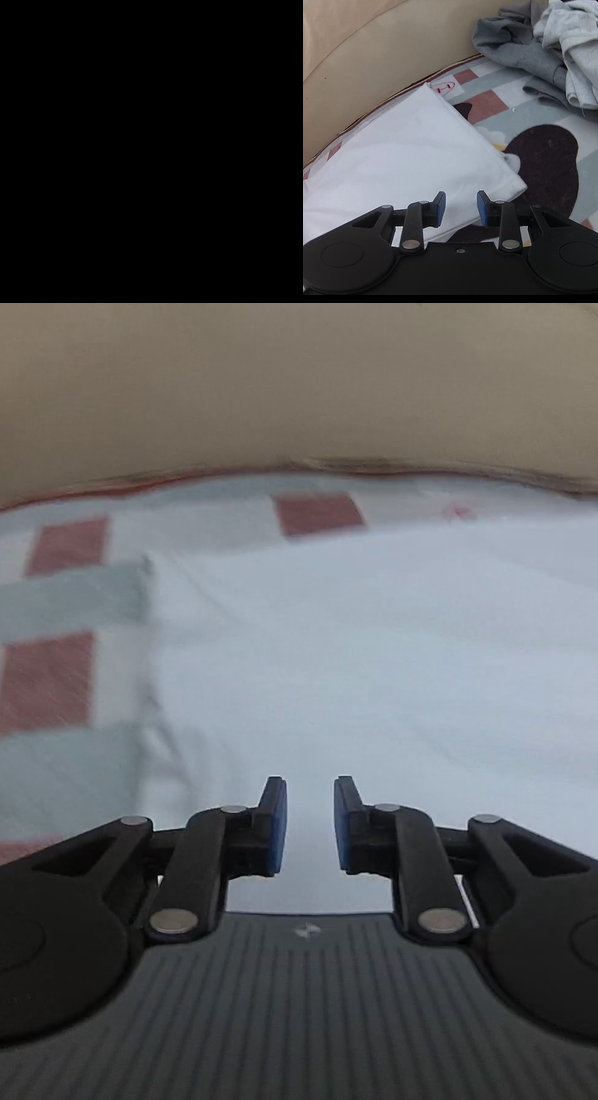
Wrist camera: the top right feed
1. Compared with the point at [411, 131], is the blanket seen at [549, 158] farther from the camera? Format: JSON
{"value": false}
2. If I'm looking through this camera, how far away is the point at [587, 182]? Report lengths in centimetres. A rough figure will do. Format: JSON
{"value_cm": 13}
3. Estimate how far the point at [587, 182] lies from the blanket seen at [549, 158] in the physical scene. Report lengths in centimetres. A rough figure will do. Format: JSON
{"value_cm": 6}
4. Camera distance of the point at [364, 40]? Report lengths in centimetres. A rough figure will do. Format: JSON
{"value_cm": 31}
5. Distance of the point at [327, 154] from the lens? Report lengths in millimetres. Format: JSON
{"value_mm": 396}
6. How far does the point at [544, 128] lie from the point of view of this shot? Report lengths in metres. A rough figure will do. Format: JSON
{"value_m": 0.20}
